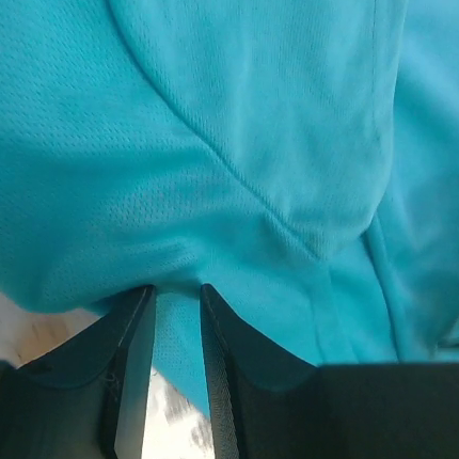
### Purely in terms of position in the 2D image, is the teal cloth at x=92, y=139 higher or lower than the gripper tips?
Higher

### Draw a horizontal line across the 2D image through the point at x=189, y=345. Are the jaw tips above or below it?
Above

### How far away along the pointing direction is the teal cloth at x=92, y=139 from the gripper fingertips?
Approximately 0.008 meters

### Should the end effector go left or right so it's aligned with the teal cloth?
Left

